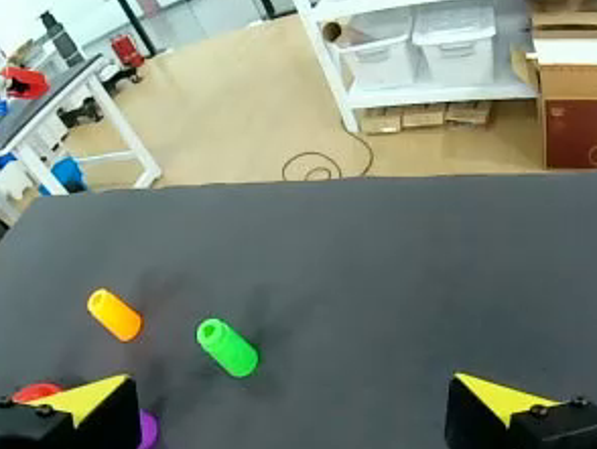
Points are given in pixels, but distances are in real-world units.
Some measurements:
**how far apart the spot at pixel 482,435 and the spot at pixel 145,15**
around 4.62 m

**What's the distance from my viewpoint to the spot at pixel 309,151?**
around 1.83 m

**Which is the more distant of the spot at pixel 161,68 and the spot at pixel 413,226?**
the spot at pixel 161,68

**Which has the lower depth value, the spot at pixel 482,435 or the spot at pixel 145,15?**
the spot at pixel 482,435

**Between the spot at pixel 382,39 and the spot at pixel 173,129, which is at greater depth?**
the spot at pixel 173,129

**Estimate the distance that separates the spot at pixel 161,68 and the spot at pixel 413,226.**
around 3.87 m

